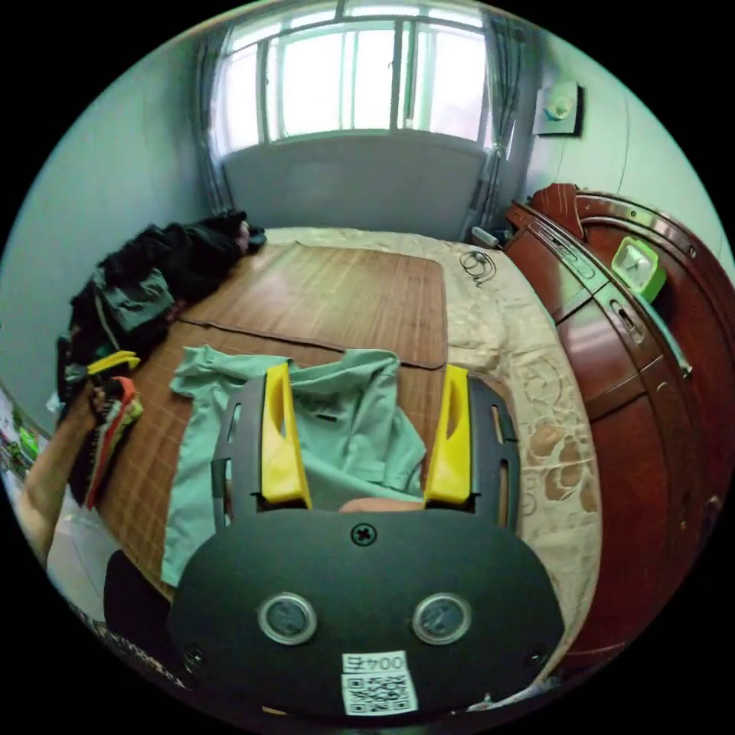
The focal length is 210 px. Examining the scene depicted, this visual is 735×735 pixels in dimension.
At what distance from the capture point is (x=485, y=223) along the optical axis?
47.97 inches

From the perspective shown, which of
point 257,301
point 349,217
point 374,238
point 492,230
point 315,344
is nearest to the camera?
point 315,344

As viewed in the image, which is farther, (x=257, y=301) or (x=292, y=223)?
(x=292, y=223)

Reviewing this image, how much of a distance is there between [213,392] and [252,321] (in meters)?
0.258

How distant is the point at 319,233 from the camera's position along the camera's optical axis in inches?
39.73

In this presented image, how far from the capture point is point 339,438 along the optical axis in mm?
375

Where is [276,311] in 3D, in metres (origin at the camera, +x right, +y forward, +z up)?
(-0.279, 0.605, 0.187)

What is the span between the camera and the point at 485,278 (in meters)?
0.741

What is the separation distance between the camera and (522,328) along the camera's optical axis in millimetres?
537

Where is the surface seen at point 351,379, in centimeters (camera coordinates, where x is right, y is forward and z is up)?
(-3.2, 42.6, -1.4)

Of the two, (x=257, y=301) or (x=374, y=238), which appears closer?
(x=257, y=301)

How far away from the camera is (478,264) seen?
31.73 inches

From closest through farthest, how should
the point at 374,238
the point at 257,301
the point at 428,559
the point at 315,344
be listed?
the point at 428,559, the point at 315,344, the point at 257,301, the point at 374,238

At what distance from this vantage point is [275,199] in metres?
1.414

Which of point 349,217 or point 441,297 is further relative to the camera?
point 349,217

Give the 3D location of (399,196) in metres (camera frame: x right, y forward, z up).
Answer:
(0.238, 1.276, 1.320)

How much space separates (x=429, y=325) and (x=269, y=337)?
448 millimetres

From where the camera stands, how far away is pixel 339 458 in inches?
13.88

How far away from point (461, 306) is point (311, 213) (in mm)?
1615

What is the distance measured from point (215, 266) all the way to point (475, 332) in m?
1.026

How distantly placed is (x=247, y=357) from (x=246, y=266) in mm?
608

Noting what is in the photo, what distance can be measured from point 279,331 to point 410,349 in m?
0.357

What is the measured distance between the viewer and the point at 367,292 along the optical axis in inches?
26.42
